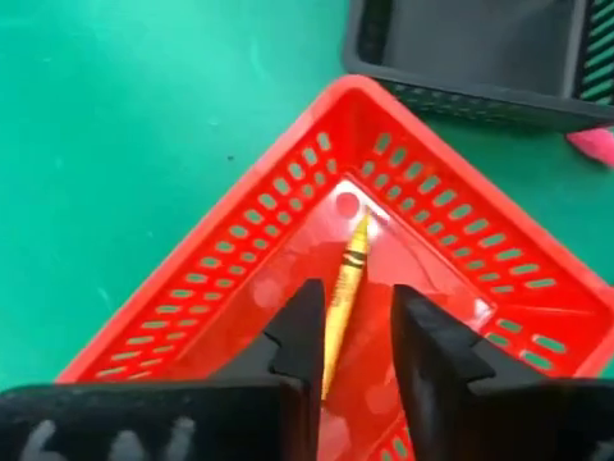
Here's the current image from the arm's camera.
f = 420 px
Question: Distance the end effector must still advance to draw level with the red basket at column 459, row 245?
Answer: Around 49 mm forward.

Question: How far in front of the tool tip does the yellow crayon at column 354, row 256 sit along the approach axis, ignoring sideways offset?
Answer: 57 mm along the approach axis.

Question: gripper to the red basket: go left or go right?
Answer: Right!

